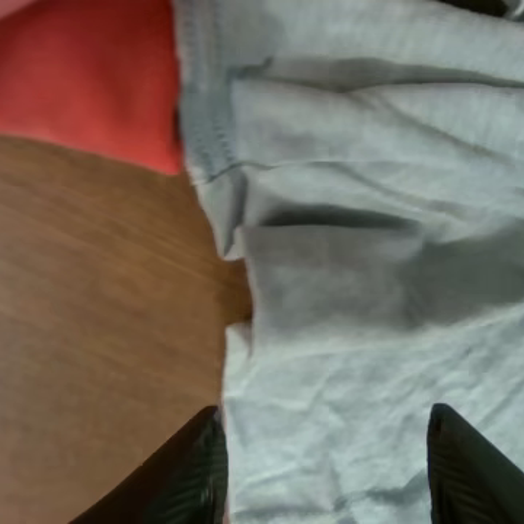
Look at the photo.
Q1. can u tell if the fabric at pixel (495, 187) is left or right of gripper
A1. right

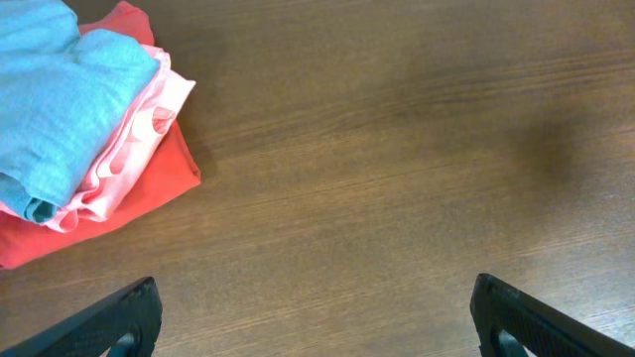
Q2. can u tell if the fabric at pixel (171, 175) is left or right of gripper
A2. left

